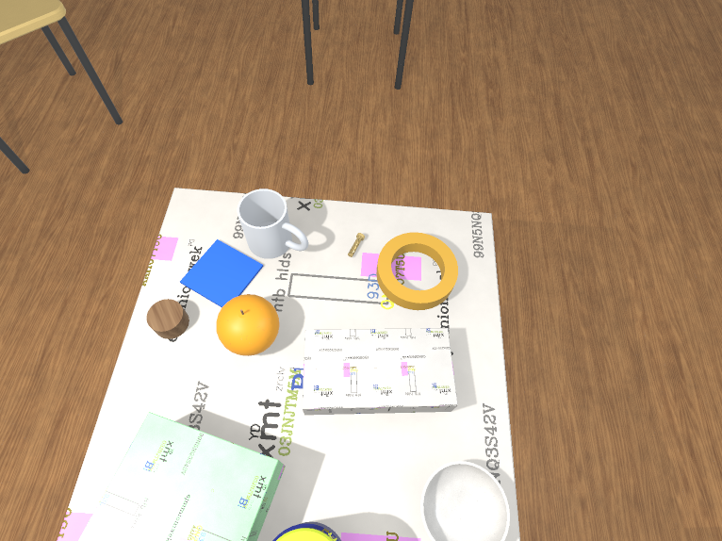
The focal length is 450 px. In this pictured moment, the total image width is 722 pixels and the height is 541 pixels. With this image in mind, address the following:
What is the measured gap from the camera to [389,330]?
22.27 inches

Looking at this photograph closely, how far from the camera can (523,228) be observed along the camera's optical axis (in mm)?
1630

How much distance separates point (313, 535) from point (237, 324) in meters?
0.240

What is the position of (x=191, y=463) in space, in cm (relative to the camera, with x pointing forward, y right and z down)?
(45.3, -17.2, 19.6)

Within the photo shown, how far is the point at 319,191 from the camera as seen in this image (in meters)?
1.669

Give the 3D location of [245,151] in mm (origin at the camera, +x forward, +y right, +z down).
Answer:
(1747, -450, -466)

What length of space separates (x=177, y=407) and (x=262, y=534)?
0.587 feet

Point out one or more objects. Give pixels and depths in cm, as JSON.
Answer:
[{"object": "cylinder", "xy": [168, 319], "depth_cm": 57.1}, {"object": "mug", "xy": [267, 214], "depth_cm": 66.0}, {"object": "tile", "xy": [221, 273], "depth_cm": 63.1}, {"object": "box", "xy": [378, 371], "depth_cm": 53.9}]

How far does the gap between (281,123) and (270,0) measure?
844mm

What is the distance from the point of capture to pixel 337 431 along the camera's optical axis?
1.776ft

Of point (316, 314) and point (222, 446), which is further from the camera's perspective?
point (316, 314)

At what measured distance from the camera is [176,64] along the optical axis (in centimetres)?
196.7

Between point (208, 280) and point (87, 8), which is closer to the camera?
point (208, 280)

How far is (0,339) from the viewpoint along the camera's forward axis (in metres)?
1.348

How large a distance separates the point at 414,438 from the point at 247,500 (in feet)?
0.675

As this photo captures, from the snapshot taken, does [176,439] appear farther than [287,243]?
No

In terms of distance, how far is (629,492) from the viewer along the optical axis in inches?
48.16

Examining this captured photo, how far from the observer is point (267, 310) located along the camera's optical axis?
1.792 ft
